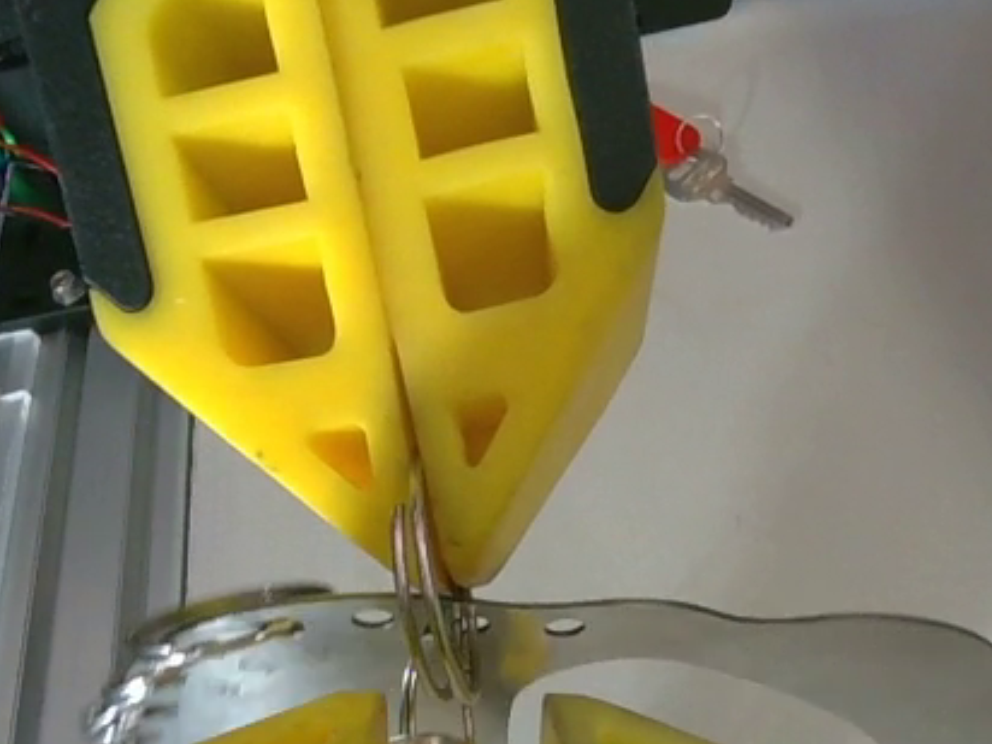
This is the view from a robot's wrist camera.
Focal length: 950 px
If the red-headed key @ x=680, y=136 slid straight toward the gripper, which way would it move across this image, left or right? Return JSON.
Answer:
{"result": "left"}
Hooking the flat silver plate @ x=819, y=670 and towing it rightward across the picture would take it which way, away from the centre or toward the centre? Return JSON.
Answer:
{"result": "away from the centre"}
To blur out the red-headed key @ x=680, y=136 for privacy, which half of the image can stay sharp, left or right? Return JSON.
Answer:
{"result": "left"}
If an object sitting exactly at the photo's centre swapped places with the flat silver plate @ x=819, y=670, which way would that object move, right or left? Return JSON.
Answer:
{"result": "right"}
